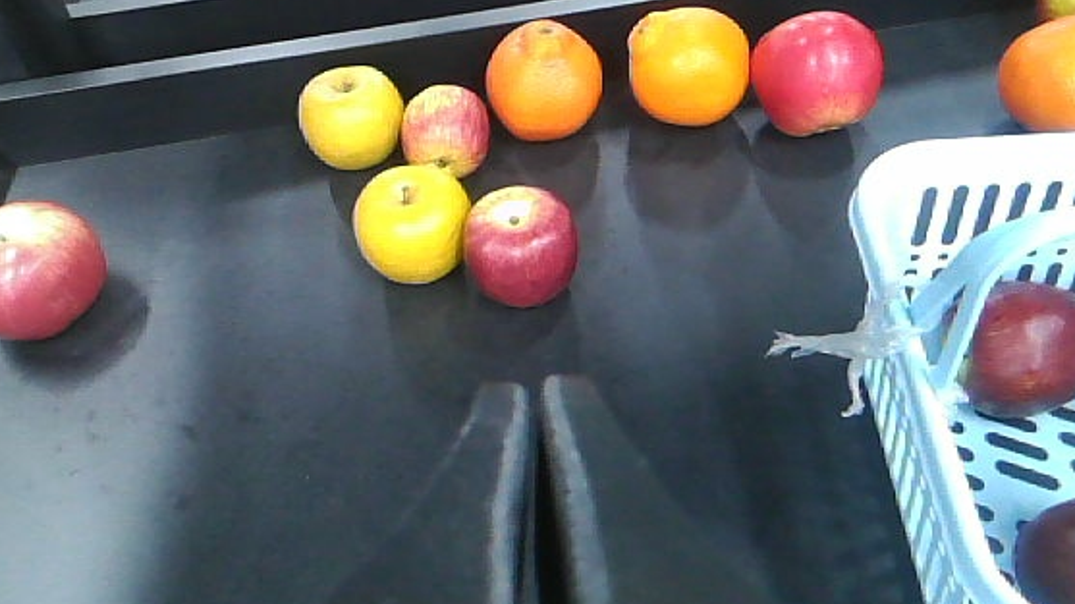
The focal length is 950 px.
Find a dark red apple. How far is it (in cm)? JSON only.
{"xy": [1043, 348], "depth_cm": 51.2}
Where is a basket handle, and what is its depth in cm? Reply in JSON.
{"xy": [1004, 246], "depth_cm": 35.7}
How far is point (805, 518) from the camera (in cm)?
52.6
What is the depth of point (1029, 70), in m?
0.679
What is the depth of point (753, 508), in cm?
53.1
